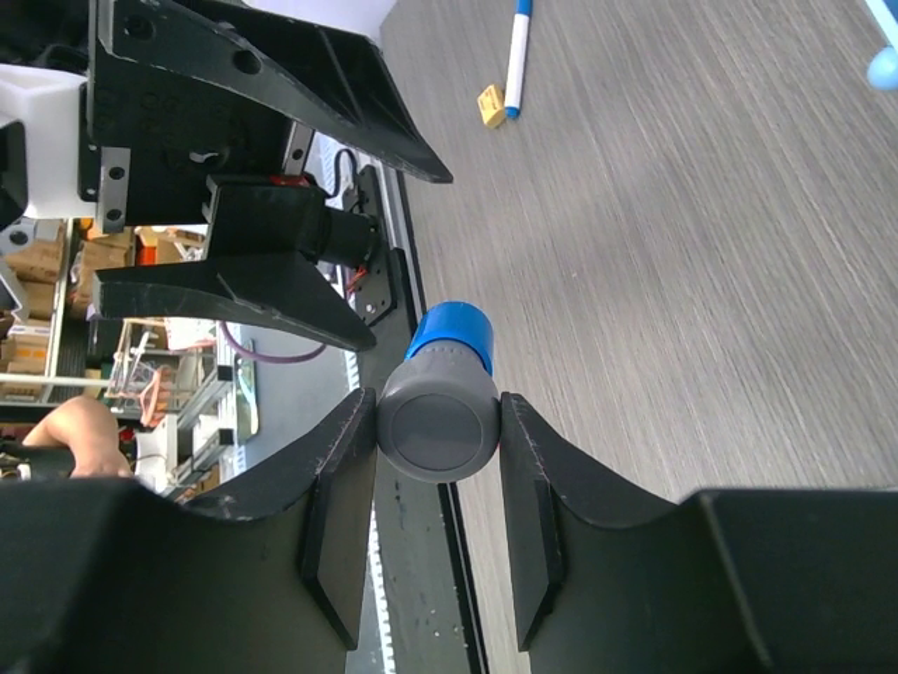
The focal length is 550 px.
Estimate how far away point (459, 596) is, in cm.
47.1
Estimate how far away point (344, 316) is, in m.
0.27
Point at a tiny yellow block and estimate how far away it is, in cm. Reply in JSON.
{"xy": [491, 101], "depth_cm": 49.6}
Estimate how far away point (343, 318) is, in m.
0.27
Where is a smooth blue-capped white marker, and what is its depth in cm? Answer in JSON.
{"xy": [525, 21], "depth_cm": 48.6}
